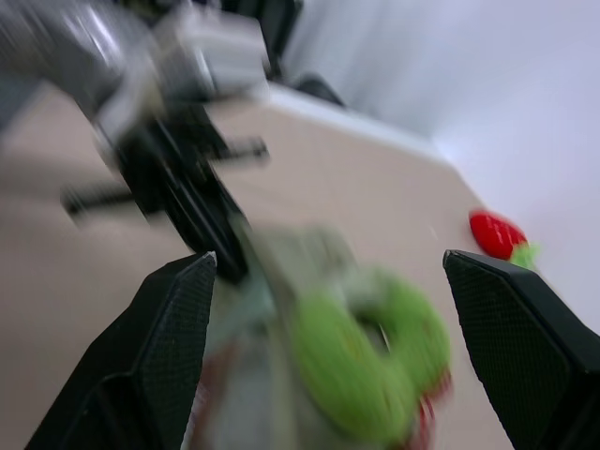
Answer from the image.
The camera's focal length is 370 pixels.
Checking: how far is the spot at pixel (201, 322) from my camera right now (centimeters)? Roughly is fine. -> 9
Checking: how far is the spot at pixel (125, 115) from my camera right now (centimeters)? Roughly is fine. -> 19
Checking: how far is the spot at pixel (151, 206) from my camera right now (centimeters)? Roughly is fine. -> 20
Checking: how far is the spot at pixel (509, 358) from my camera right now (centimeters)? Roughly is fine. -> 7
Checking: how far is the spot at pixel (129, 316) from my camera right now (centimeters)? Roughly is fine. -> 7
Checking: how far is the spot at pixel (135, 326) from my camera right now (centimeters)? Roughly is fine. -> 7
